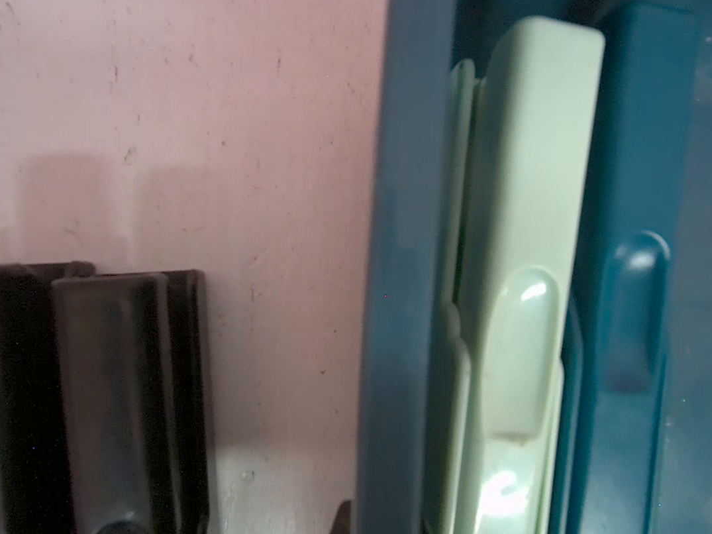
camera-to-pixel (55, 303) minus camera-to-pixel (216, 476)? -3.8 centimeters
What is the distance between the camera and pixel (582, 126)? 9.9 centimeters
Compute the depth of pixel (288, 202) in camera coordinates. 12.8 centimeters
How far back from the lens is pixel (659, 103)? 10.6 centimeters
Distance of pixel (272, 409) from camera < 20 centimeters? yes
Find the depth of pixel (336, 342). 13.0 centimeters
